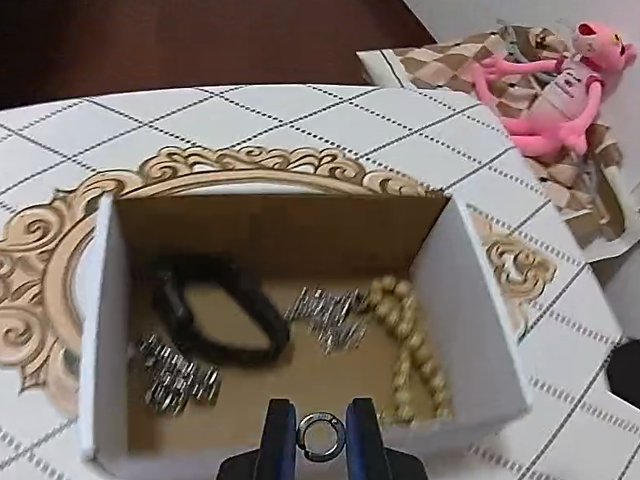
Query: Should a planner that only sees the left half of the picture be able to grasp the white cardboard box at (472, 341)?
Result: No
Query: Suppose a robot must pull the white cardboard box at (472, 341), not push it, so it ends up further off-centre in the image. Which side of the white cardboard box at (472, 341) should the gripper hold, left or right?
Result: Right
